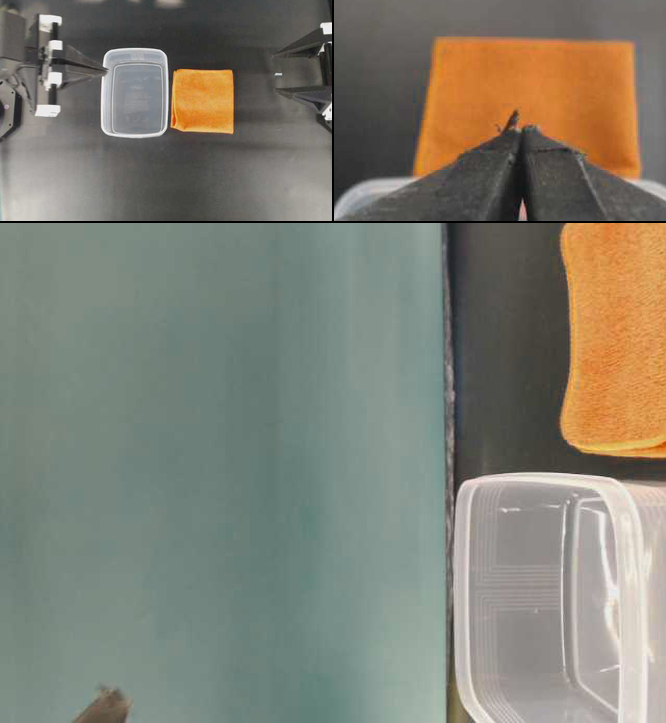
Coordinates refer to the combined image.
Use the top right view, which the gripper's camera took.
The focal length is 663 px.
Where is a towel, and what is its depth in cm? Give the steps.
Pixel: (530, 94)
Edges: (424, 106), (637, 109)
Apparent size = √((637 − 424)² + (109 − 106)²) = 213 px
True size ≈ 16.4 cm
Distance = focal length × true size ÷ apparent size = 663 × 16.4 ÷ 213 = 51.0 cm
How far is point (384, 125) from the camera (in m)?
0.507
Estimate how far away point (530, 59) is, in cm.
52.8
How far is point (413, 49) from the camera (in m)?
0.543
